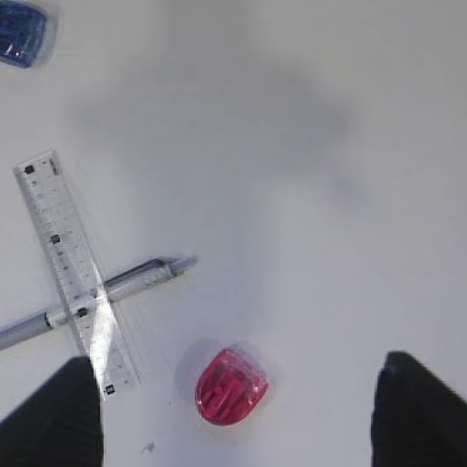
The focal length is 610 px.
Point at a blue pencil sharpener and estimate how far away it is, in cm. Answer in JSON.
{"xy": [13, 33], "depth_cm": 38.7}
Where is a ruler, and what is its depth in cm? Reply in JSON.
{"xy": [74, 269], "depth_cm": 38.7}
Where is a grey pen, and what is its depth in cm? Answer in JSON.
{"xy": [79, 307], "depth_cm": 38.2}
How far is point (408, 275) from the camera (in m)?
0.373
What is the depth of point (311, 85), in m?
0.385
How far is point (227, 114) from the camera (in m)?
0.389
